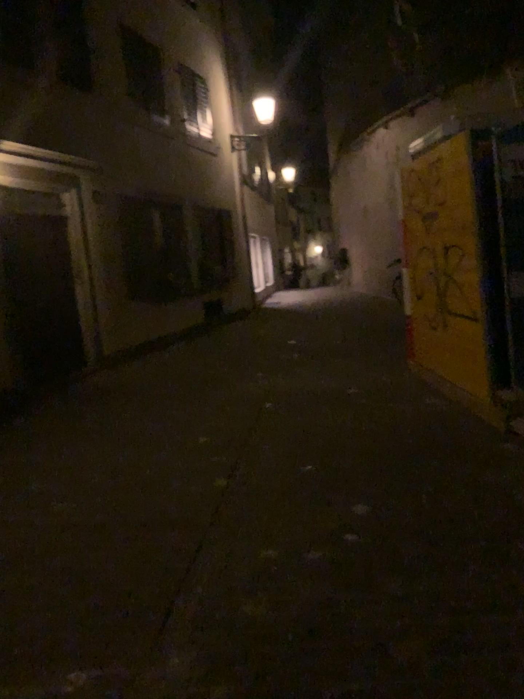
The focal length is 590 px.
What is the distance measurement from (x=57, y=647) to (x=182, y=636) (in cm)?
52

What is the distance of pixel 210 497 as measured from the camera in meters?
3.78

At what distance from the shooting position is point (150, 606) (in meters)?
2.64

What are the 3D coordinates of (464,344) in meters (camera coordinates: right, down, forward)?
(1.70, 0.02, 4.91)

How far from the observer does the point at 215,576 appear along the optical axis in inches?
111

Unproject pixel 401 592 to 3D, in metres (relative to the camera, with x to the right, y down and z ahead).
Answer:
(0.60, 1.07, 2.50)

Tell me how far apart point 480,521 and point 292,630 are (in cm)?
122

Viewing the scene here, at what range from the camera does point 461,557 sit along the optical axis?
2.70 metres

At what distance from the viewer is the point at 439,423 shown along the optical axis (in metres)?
4.65

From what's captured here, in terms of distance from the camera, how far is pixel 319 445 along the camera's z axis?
4.56m

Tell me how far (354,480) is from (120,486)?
1605 mm

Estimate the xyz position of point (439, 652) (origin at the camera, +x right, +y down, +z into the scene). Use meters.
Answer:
(0.64, 1.12, 2.11)

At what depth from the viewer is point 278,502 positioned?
11.8ft

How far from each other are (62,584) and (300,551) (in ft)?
3.86

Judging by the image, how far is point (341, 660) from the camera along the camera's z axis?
83.8 inches

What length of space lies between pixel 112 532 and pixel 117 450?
4.88 ft

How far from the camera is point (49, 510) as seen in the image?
3.74 meters
